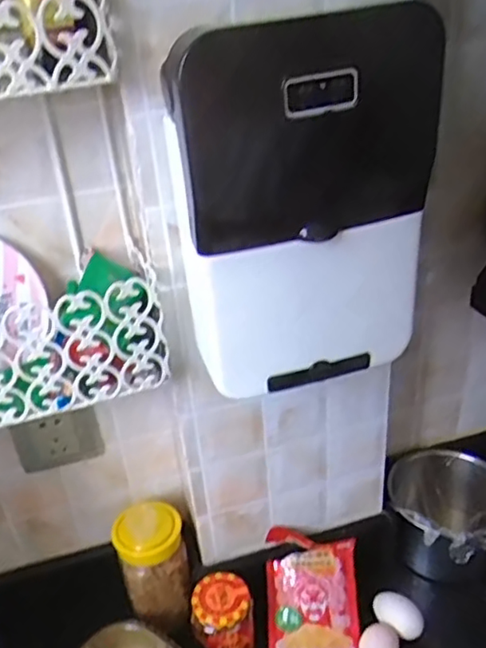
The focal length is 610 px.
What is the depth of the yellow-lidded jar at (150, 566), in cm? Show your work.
Edges: (144, 501), (165, 632)
Real span ≈ 16.1 cm
Span in pixels = √((165 - 144)² + (632 - 501)²) = 133 px
Depth = focal length × real span / span in pixels = 610 × 16.1 / 133 = 73.8 cm
